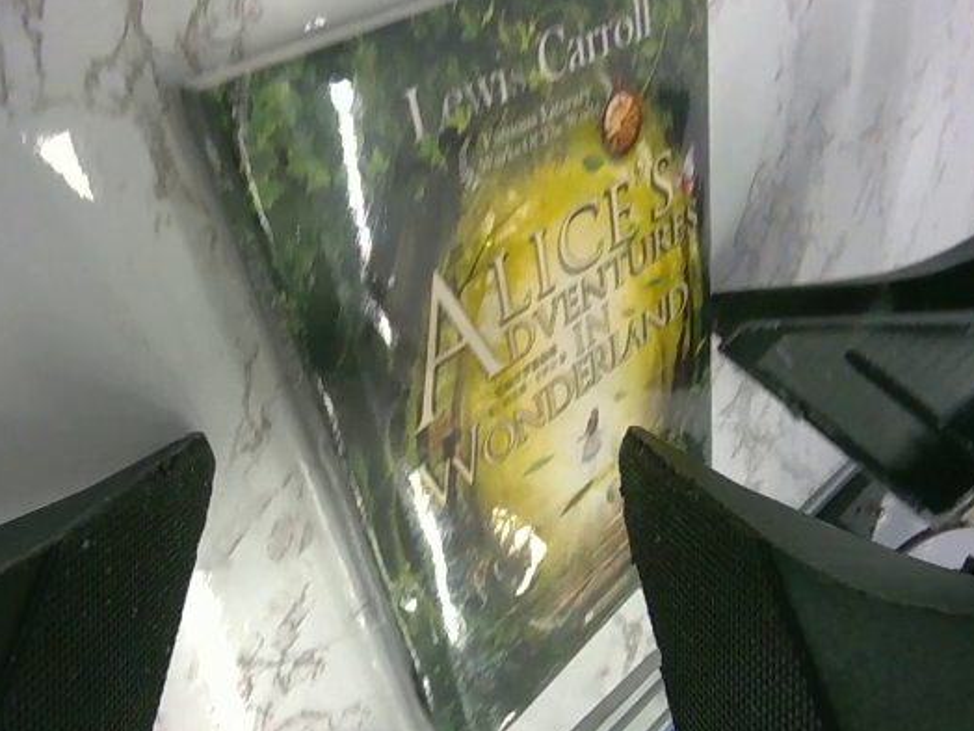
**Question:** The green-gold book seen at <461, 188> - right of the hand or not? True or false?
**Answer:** true

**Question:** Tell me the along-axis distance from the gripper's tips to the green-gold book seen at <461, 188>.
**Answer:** 1.9in

